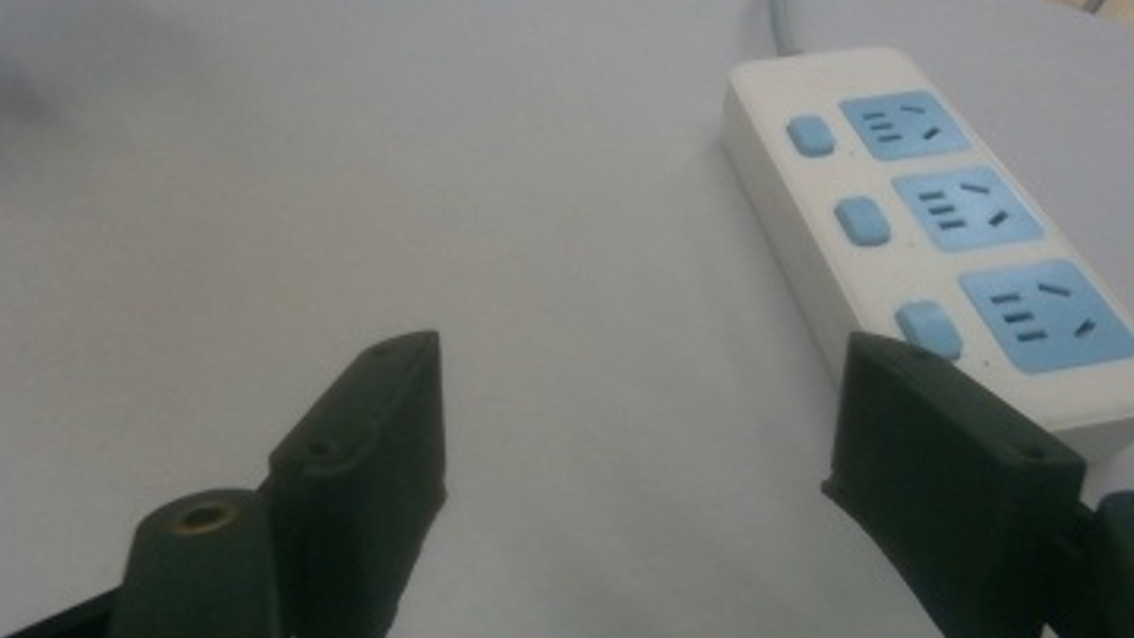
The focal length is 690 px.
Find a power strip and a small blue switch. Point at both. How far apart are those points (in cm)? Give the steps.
Power strip: pixel (927, 260), depth ~ 19.2 cm
Small blue switch: pixel (923, 320), depth ~ 17.8 cm
Offset in the image plane ~ 1.9 cm
Depth offset = 19.2 - 17.8 = 1.4 cm
Distance = sqrt(offset in the image plane**2 + depth offset**2) = sqrt(1.9**2 + 1.4**2) = 2.4 cm
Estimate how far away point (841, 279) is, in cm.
19.0
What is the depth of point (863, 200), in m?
0.20
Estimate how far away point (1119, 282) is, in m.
0.22
